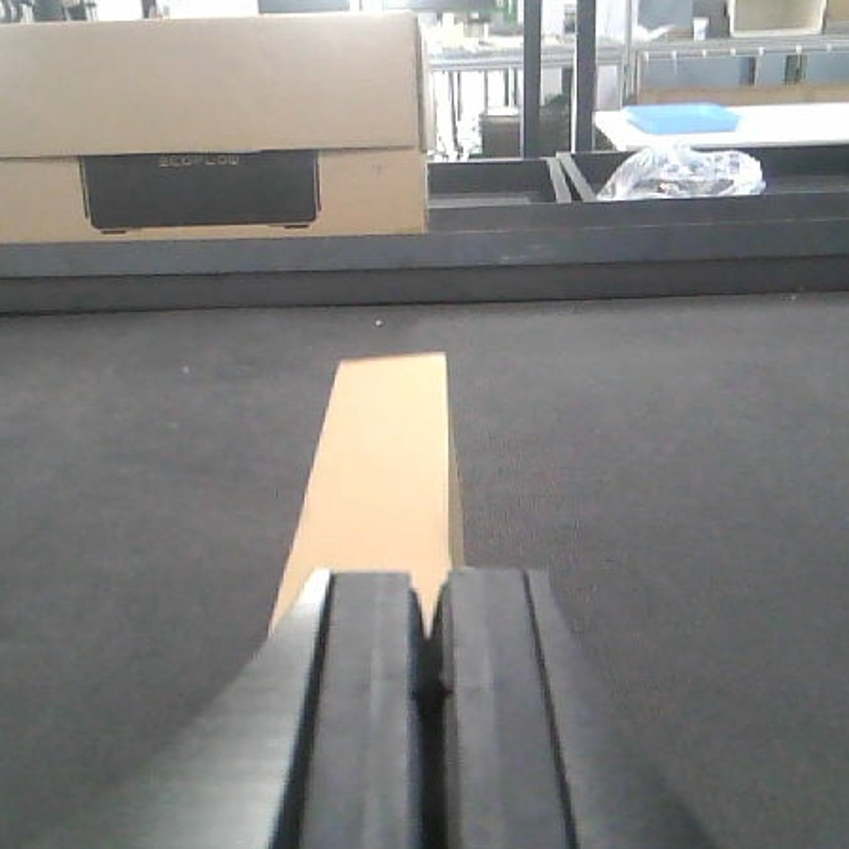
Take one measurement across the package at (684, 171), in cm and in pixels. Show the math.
Actual span ~ 26.4 cm
Edges: (612, 174), (762, 168)
Apparent span = sqrt((762 - 612)**2 + (174 - 168)**2) = 150 px
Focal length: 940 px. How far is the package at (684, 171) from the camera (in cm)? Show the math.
Depth = focal length * actual span / apparent span = 940 * 26.4 / 150 = 165.4 cm
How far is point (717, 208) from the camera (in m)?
1.201
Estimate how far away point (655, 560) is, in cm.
55.5
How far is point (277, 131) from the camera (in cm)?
97.1
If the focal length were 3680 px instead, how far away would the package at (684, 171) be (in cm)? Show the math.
Depth = focal length * actual span / apparent span = 3680 * 26.4 / 150 = 647.7 cm
